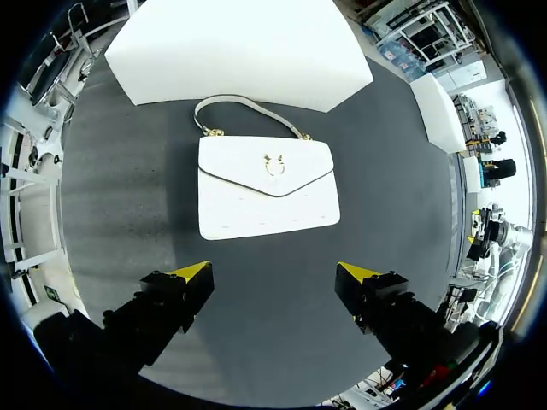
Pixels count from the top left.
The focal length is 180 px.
The spot at (x=208, y=258) is at a depth of 26 centimeters.
The spot at (x=264, y=179) is at a depth of 23 centimeters.
The spot at (x=202, y=86) is at a depth of 22 centimeters.
The spot at (x=343, y=323) is at a depth of 35 centimeters.
The spot at (x=223, y=278) is at a depth of 27 centimeters.
